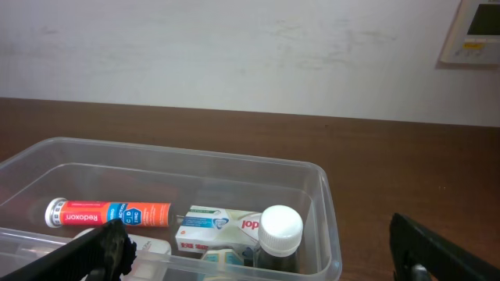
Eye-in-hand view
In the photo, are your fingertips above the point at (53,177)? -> No.
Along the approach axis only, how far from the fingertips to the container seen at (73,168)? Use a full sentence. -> The forward offset of the container seen at (73,168) from the gripper's fingertips along the approach axis is 19.4 centimetres.
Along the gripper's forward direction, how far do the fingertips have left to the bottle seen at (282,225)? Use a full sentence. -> The gripper's remaining advance to be level with the bottle seen at (282,225) is 6.2 centimetres.
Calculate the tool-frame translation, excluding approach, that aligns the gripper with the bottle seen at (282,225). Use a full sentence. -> In the end effector's frame, pointing the fingers straight at the bottle seen at (282,225) calls for a shift of 2.3 centimetres right and 5.5 centimetres down.
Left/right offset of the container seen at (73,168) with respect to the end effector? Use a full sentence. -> The lateral move that lines the hand up with the container seen at (73,168) is 21.7 centimetres left.
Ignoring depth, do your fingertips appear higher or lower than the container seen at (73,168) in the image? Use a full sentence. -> In the image, the fingertips appear lower than the container seen at (73,168).
